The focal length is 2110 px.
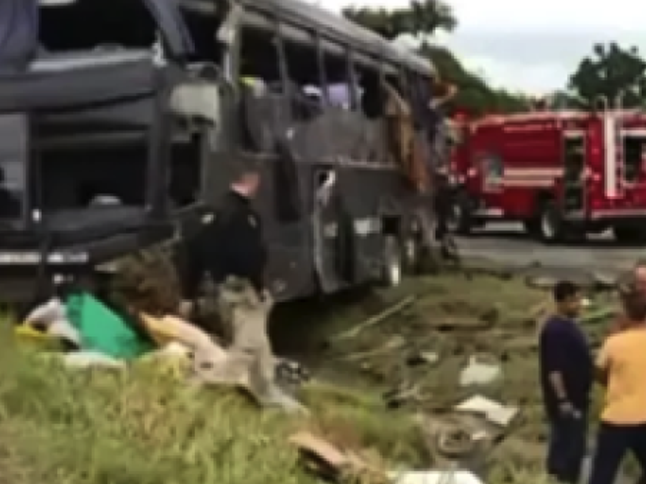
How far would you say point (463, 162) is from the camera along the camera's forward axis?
46752 mm

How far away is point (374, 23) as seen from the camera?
234ft

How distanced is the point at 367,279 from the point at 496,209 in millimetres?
20852

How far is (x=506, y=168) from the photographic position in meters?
45.2

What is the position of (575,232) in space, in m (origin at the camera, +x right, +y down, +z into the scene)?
(5.18, -0.19, 43.32)

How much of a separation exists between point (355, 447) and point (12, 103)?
25.2ft

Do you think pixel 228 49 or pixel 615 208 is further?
pixel 615 208

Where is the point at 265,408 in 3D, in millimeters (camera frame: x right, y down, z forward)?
(-351, 1022, 12900)

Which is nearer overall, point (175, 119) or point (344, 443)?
point (344, 443)

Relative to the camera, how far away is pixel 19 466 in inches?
385

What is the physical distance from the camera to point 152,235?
61.4ft

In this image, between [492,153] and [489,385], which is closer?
[489,385]

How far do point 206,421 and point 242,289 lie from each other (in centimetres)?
528

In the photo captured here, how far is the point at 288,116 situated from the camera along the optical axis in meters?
21.0

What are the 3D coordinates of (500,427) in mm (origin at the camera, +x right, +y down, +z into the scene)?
(1483, 1549, 17587)

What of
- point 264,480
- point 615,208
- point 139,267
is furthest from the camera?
point 615,208

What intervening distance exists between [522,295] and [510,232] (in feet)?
73.8

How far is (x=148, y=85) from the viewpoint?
18.6 meters

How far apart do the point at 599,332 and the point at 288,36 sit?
14.3ft

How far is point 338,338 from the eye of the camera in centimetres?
2455

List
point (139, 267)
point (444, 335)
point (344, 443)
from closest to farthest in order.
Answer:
point (344, 443)
point (139, 267)
point (444, 335)

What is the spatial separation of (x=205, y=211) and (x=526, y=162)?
87.2ft

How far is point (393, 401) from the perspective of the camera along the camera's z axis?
19.3m
